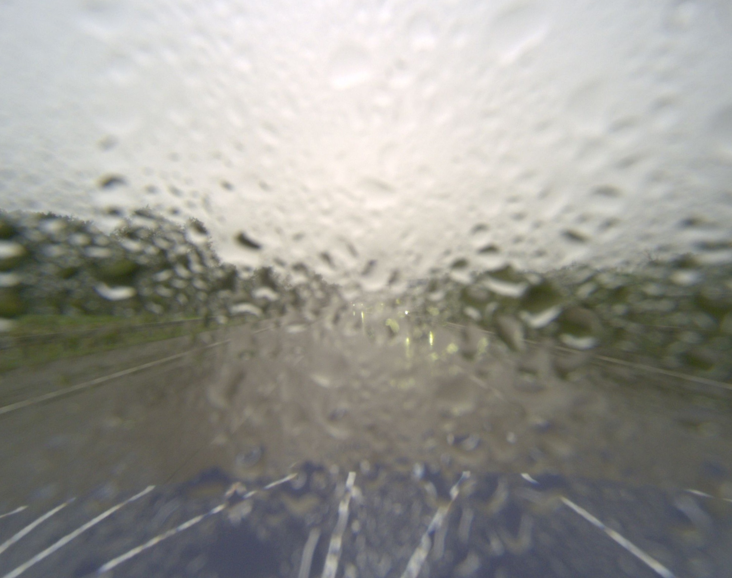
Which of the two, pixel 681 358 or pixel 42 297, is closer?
pixel 681 358

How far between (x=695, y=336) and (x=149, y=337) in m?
19.2

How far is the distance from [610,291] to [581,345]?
272cm

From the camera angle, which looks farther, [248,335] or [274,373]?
[248,335]

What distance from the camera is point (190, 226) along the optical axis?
54848 millimetres

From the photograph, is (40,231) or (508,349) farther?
(40,231)

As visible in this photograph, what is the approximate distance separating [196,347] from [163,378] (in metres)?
5.58

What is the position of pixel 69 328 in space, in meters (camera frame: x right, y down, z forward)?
(-14.53, 1.94, 15.81)

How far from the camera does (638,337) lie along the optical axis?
8.71m

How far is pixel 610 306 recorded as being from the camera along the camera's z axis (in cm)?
1164

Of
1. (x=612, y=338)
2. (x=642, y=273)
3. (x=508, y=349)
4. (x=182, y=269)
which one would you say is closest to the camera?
(x=612, y=338)

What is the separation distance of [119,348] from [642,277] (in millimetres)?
18711

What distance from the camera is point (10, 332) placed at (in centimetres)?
1304

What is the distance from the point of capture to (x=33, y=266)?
55894mm

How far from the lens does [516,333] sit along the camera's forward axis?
47.5ft

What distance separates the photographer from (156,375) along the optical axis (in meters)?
7.85

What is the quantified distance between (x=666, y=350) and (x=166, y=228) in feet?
185

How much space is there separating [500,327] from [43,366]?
16.8 meters

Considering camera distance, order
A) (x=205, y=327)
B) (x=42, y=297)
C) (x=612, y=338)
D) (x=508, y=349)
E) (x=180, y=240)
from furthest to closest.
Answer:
(x=42, y=297), (x=180, y=240), (x=205, y=327), (x=508, y=349), (x=612, y=338)

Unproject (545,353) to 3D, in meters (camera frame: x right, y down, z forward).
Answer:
(6.48, 2.35, 12.35)

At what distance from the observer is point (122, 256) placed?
55544 mm

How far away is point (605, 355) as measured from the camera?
9.07 m

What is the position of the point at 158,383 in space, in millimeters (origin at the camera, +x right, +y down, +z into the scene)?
(-4531, 2067, 7046)
